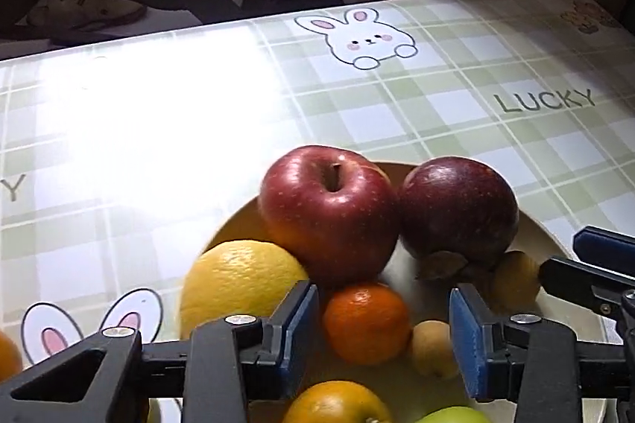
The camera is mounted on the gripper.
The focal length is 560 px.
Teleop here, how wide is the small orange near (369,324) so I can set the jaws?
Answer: 35 millimeters
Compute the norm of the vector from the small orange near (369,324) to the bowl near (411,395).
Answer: 43 millimeters
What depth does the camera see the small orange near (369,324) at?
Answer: 216 millimeters
